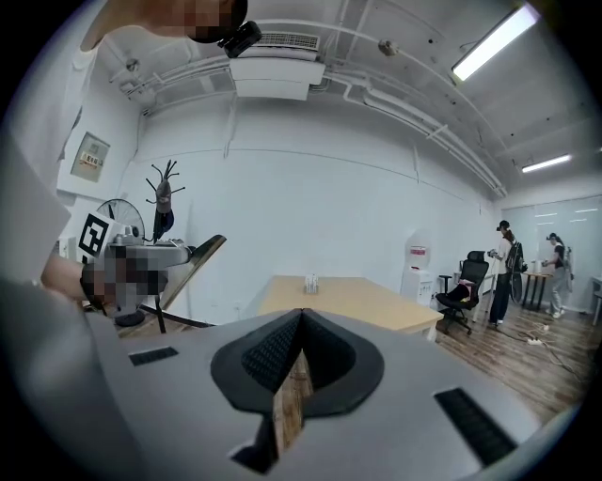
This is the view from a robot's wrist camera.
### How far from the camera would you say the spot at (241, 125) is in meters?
1.49 meters

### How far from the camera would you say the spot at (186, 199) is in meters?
1.39 meters

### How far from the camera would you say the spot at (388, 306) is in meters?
0.77 meters

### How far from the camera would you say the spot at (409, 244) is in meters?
1.61 meters

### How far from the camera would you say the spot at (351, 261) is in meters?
1.57 meters

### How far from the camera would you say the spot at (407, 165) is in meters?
1.73 meters

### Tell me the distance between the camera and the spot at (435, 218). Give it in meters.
1.75 meters

